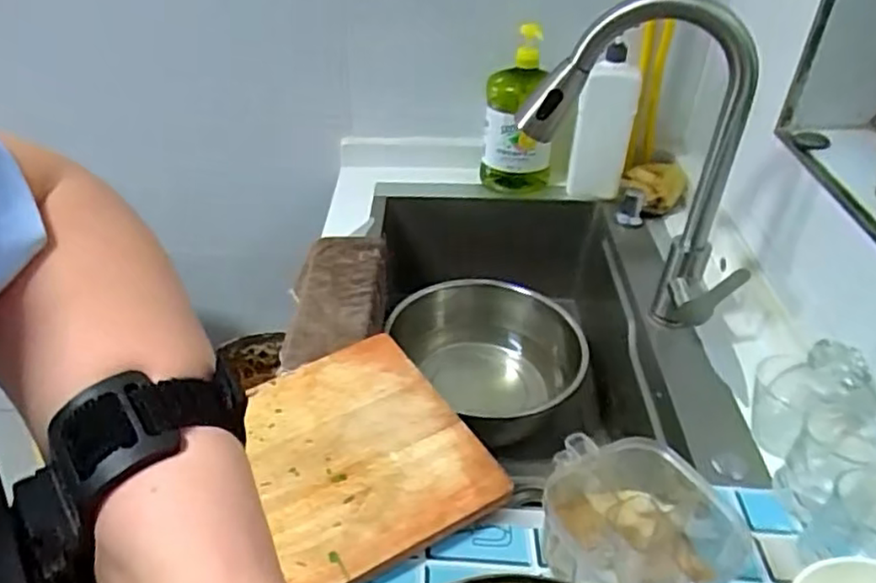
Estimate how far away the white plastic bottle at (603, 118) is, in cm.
105.7
